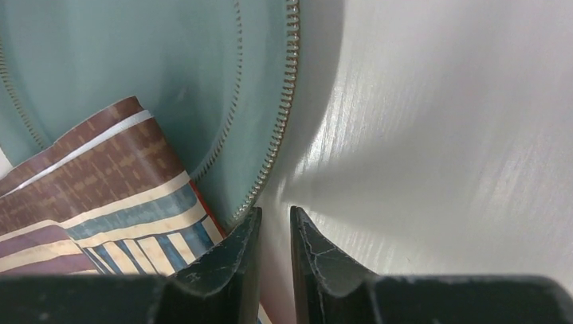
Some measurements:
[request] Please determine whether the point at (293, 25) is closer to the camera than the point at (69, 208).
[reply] yes
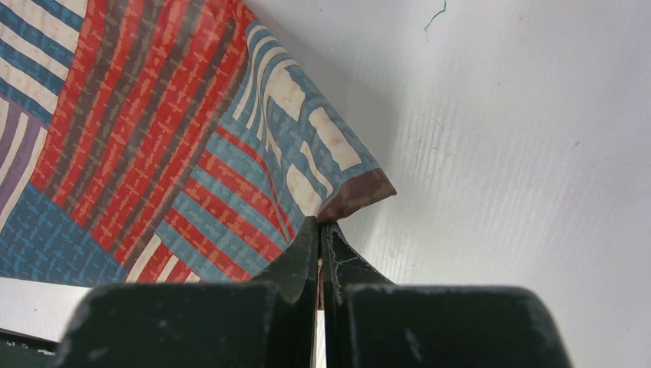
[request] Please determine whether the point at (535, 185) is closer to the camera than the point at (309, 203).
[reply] no
